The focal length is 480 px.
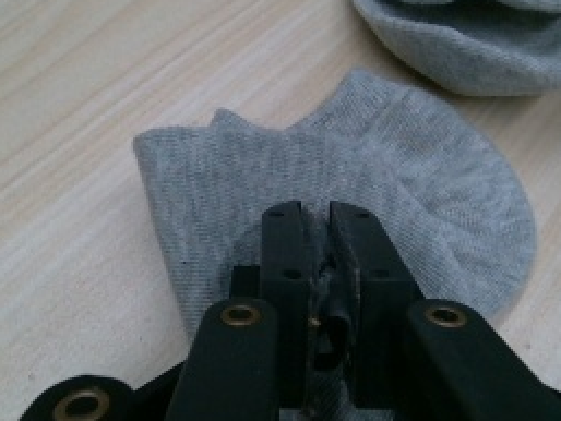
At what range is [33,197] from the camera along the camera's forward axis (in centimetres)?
12.6

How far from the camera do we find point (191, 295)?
0.292ft

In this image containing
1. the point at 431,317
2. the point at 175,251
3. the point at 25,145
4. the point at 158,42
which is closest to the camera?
the point at 431,317

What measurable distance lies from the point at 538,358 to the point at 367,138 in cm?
6.6

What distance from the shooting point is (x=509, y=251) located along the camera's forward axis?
107 mm

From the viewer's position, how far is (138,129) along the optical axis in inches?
5.41

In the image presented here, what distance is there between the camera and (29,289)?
4.47 inches

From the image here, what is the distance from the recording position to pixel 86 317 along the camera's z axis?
0.111m

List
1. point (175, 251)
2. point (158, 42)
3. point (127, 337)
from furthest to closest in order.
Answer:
point (158, 42) > point (127, 337) > point (175, 251)

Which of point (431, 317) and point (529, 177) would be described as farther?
point (529, 177)

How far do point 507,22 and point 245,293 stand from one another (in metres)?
0.124

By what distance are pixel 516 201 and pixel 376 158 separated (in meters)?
0.037

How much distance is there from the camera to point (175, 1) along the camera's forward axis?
164 mm

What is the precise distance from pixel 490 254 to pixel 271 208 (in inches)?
2.03

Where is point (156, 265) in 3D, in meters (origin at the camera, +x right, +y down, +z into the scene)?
(-0.031, 0.014, 0.118)

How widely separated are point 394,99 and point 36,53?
0.369 feet

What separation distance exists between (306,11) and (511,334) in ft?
0.395

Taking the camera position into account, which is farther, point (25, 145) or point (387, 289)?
point (25, 145)

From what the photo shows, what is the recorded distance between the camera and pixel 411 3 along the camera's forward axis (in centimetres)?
15.0

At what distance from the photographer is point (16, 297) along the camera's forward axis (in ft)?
0.369

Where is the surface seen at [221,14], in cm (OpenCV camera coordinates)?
(-2.0, -6.7, 16.2)

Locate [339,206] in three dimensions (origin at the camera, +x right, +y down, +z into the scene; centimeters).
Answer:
(1.2, -0.1, 9.4)
